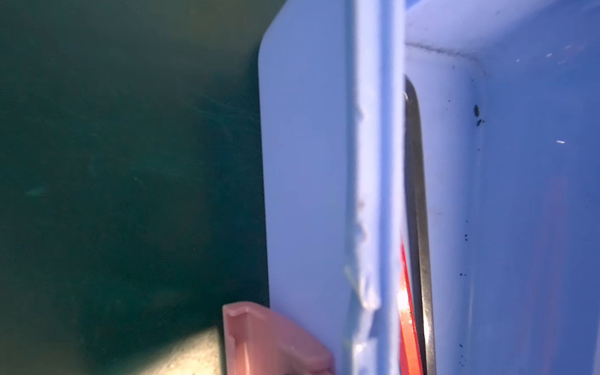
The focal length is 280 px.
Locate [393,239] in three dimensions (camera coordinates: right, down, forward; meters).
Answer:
(0.020, 0.011, 0.062)

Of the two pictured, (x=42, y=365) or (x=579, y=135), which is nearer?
(x=42, y=365)

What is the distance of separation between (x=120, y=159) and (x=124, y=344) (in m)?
0.061

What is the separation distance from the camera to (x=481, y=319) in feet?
0.545

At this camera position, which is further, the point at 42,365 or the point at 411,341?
the point at 411,341

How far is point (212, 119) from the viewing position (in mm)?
107

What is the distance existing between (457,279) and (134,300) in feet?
0.552

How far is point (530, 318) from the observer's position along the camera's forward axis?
14.7 cm

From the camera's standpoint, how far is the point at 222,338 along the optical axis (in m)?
0.109

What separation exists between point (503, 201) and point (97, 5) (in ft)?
0.635

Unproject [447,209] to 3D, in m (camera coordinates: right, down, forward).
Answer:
(0.081, 0.013, 0.163)

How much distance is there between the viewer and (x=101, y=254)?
8.9 centimetres

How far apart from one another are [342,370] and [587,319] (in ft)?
0.435

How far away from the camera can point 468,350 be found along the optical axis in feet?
0.561

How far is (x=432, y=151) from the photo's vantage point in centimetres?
15.7

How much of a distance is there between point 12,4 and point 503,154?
20.6 centimetres

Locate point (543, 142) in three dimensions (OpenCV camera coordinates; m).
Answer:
(0.114, -0.019, 0.146)

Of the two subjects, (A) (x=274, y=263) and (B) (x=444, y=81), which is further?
(B) (x=444, y=81)

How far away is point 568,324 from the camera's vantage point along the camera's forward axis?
0.135m

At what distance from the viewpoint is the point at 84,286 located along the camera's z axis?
8.7cm

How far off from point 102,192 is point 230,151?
0.149 ft
